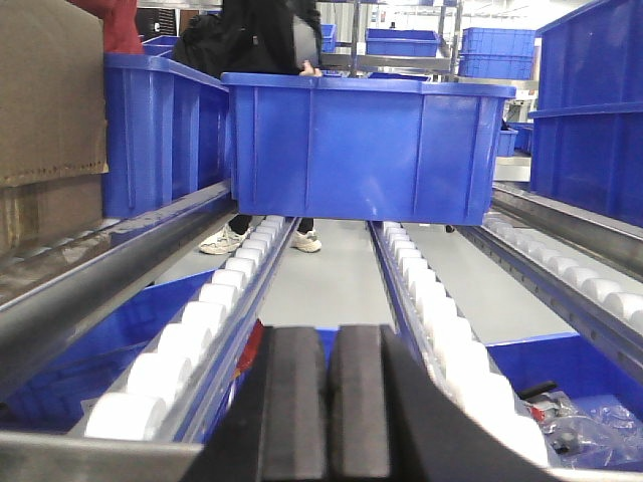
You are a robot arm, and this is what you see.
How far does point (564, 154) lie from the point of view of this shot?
83.3 centimeters.
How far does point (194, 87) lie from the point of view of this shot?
66.9 centimeters.
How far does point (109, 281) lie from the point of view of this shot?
36.7 centimeters.
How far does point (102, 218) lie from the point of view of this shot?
56.1 centimeters.
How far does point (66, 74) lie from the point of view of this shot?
44.5 centimeters.
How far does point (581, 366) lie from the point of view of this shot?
105.7 centimeters.
